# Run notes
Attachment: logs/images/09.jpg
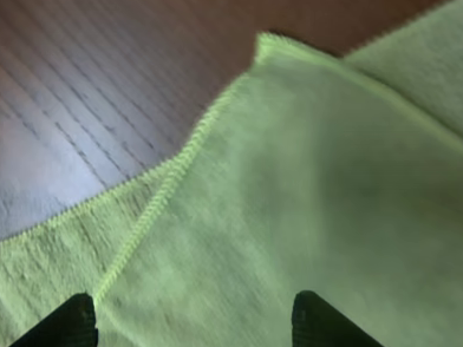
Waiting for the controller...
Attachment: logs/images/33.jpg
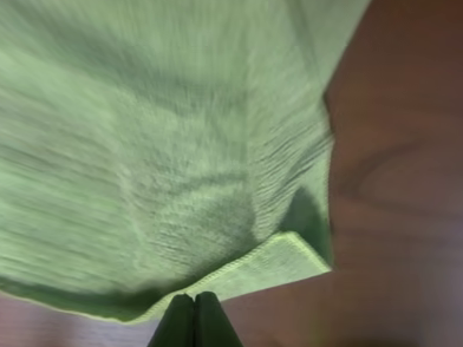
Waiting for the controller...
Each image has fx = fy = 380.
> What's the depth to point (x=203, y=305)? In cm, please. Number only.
8.3
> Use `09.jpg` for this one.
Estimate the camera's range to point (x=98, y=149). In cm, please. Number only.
16.0
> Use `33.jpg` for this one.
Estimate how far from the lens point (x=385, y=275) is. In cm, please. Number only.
30.0
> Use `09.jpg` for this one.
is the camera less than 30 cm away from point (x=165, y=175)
Yes.
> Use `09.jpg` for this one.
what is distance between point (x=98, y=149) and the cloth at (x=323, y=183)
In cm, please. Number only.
9.4
